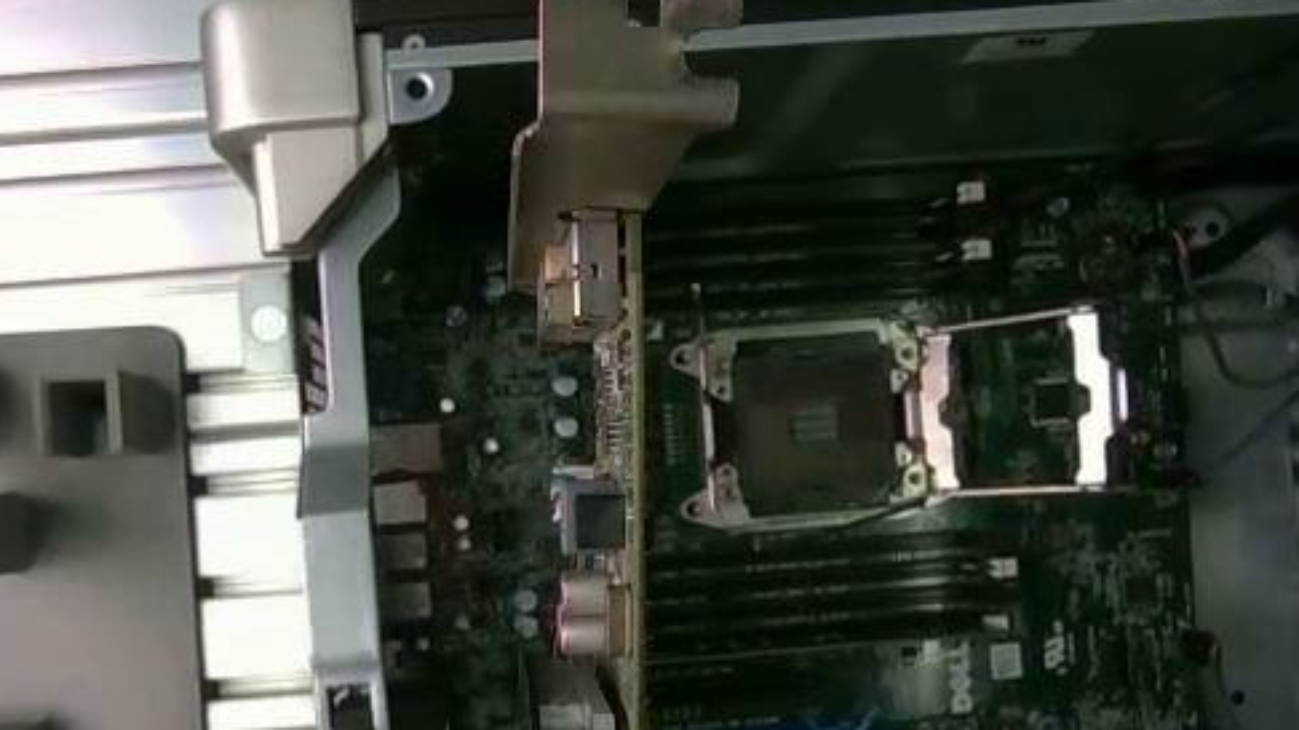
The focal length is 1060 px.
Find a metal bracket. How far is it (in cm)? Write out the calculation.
Position in the image: (295, 84)
Opposite edges: (209, 128), (385, 119)
Apparent size = √((385 − 209)² + (128 − 119)²) = 176 px
Real size ≈ 4.1 cm
Distance from the camera = focal length × real size ÷ apparent size = 1060 × 4.1 ÷ 176 = 24.7 cm
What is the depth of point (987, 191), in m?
0.38
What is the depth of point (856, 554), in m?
0.39
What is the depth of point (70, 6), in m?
0.40
